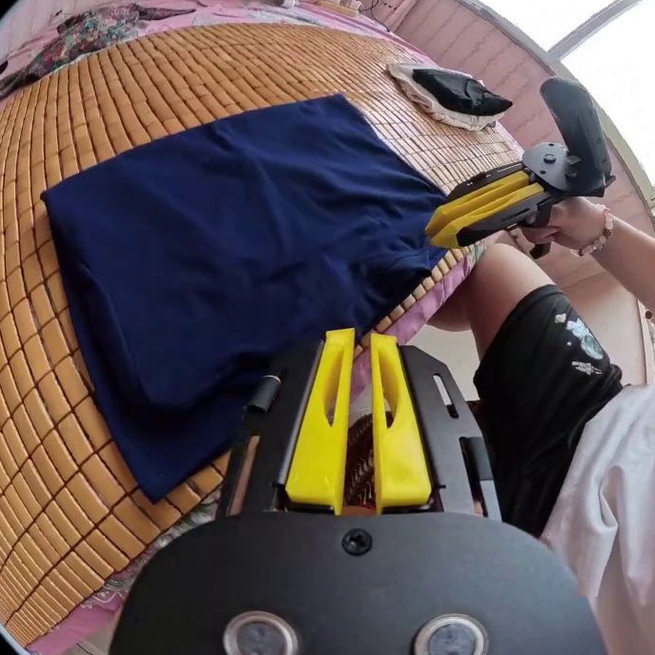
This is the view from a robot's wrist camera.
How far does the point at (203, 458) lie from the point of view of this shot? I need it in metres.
0.167
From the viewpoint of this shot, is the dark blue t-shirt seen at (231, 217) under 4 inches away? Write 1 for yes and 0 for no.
0
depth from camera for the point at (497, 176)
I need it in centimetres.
18.5
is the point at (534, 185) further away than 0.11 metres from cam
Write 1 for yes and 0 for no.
1
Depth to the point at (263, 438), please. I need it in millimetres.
74
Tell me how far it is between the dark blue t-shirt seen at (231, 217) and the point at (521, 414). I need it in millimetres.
370
